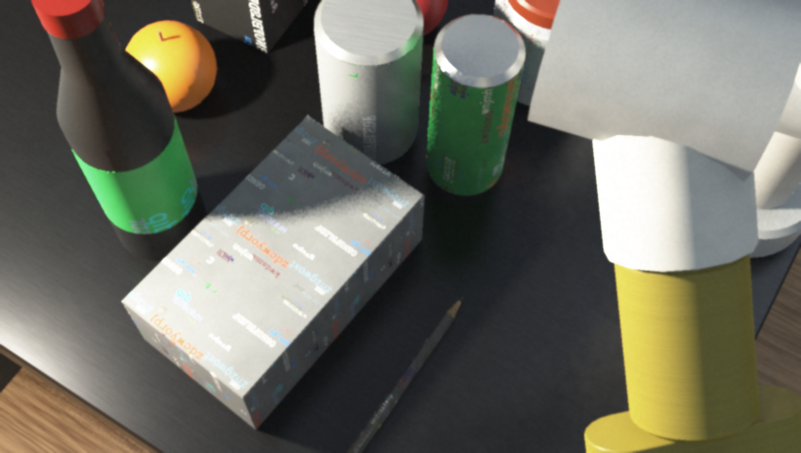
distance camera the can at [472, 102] 0.576 m
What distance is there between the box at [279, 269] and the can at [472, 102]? 0.150 m
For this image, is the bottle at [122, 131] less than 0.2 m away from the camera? No
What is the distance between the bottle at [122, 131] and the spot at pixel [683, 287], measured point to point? 0.314 m
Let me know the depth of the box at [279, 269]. 0.583 m
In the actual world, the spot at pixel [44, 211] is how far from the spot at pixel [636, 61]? 0.477 m
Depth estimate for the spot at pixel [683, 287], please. 0.342 m
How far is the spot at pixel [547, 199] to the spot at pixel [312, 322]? 0.201 m
